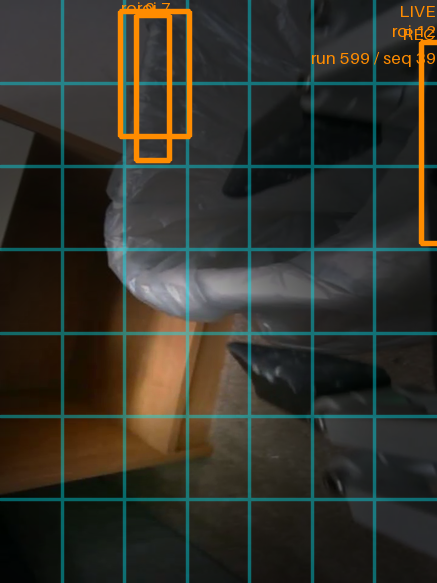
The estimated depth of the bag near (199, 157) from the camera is 16.5 centimeters.
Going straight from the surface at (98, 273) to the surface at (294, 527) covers 50.6 centimeters.
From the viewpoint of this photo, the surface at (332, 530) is 34.4 centimeters away.
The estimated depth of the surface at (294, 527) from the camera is 36.9 centimeters.
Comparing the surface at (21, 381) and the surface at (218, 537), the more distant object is the surface at (21, 381).
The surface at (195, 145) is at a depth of 16.4 centimeters.
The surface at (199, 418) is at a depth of 46.1 centimeters.
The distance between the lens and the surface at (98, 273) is 63.4 centimeters.
